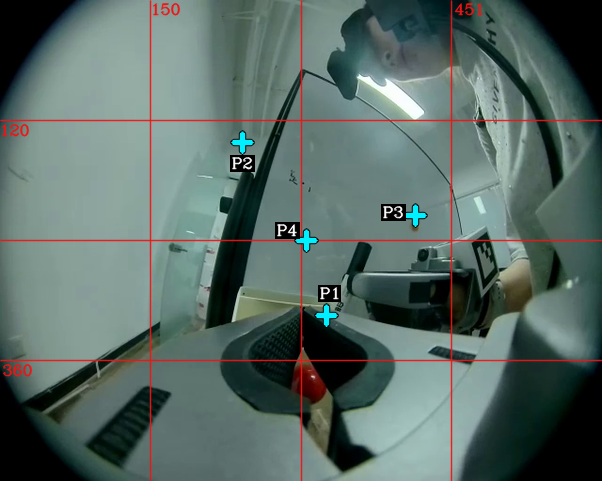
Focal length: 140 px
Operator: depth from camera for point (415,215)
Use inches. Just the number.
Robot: 15.4
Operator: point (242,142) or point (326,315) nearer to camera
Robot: point (326,315)
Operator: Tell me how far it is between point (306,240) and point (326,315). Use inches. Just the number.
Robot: 6.1
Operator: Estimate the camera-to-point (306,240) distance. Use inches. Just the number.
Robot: 9.3
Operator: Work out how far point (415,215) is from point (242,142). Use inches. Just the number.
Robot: 123.6
